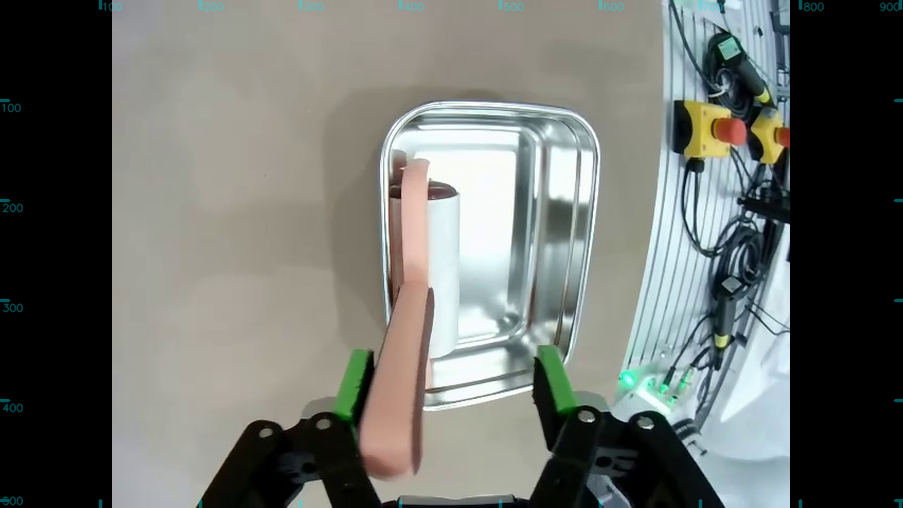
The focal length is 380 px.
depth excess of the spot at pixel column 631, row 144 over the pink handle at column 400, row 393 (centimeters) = 16.7
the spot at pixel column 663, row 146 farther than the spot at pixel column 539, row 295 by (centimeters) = 18.7
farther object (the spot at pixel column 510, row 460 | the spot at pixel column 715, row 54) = spot at pixel column 715, row 54
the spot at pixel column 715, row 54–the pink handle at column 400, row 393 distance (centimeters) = 63.4
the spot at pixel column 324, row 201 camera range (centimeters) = 22.6
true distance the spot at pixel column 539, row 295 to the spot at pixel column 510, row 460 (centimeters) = 20.4
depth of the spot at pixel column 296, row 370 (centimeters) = 25.7
